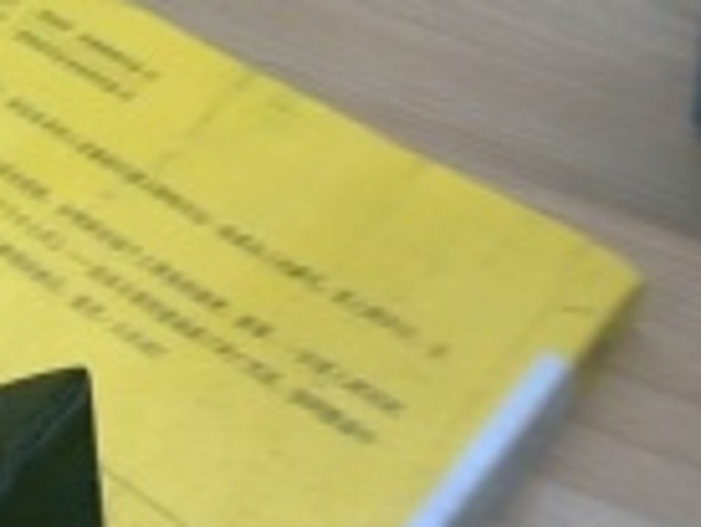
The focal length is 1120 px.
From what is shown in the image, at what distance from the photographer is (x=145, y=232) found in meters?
0.176

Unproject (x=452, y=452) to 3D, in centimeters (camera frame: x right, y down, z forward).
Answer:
(1.4, 2.5, 14.6)

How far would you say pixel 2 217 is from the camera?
181 millimetres

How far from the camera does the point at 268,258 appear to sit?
171 millimetres

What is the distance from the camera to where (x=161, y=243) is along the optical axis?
0.174 metres

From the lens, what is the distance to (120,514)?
0.146 meters

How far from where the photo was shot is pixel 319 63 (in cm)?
22.7

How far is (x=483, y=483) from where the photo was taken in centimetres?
14.4

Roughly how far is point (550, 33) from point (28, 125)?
0.331 ft

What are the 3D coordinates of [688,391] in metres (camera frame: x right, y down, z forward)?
(0.051, 0.019, 0.164)

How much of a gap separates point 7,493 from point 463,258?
10.8cm

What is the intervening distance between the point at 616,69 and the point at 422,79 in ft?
0.122

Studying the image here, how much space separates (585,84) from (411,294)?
71mm

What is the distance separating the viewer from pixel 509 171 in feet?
0.657

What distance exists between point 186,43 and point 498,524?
10.1 centimetres

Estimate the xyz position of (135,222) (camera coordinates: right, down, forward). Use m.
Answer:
(-0.033, -0.006, 0.178)

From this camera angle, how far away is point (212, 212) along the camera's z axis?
0.582 feet

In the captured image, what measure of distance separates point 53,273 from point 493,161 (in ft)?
0.260
